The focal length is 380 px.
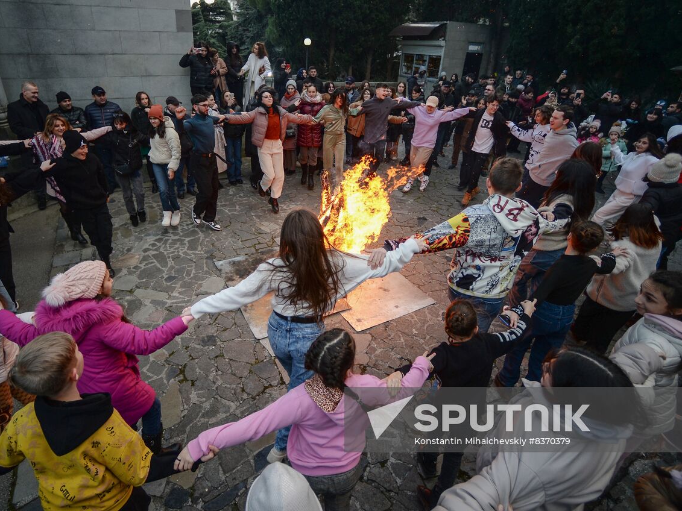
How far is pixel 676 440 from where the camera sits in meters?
4.13

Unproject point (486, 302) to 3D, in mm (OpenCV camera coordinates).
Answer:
(1422, 470, 3890)

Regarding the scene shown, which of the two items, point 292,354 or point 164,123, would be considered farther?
point 164,123

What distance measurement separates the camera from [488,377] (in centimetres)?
330

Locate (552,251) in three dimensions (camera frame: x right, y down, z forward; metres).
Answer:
(2.48, -0.05, 4.71)

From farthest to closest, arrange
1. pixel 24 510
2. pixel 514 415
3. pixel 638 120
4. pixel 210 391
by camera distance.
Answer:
pixel 638 120 → pixel 210 391 → pixel 24 510 → pixel 514 415

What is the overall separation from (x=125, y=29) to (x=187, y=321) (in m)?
10.0

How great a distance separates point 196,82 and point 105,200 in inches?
244

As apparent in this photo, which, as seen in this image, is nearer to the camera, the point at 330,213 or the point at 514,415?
the point at 514,415

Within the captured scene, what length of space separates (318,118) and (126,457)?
8048mm

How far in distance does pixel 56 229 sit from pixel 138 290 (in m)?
3.30

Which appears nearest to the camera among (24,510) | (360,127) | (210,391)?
(24,510)

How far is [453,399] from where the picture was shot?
3312 millimetres

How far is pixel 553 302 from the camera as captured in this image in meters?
3.95

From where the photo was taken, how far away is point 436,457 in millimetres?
3549

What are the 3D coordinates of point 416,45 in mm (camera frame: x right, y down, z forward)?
(4821, -13597, 25114)

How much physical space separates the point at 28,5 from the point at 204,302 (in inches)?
393

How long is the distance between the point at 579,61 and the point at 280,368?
25.3 meters

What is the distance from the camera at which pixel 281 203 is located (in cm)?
909

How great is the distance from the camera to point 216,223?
7.95 metres

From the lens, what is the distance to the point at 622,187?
6266 mm

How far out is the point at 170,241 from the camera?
7196mm

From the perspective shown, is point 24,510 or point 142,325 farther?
point 142,325
